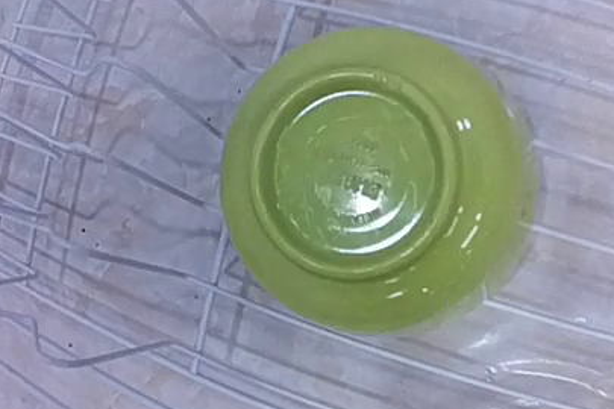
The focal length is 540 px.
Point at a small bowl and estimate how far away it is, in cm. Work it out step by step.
Location: (381, 174)
Edges: (332, 35), (421, 323)
Size in pixels = sqrt((421 - 332)**2 + (323 - 35)**2) = 301 px
True size ~ 9.0 cm
Depth = focal length * true size / size in pixels = 540 * 9.0 / 301 = 16.1 cm
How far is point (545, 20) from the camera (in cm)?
21.0
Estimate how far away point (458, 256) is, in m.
0.149
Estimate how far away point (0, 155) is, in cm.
26.8
